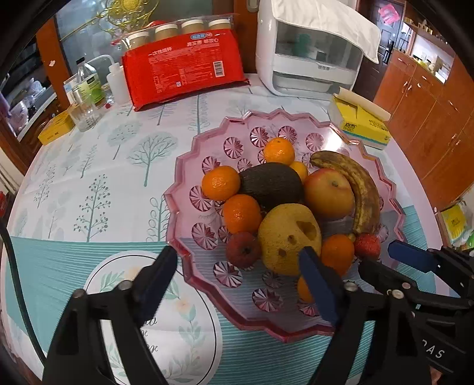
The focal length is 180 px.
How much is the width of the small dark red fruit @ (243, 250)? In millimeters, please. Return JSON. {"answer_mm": 33}
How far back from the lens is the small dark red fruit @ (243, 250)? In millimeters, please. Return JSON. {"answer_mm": 152}
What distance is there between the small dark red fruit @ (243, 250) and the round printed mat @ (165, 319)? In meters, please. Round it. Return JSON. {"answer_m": 0.13}
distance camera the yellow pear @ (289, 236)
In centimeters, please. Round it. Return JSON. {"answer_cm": 15}
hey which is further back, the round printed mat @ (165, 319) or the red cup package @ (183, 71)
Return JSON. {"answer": "red cup package"}
